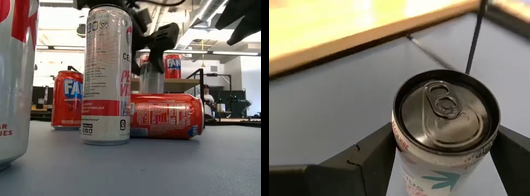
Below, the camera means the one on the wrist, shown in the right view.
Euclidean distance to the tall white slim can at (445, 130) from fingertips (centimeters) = 2.9
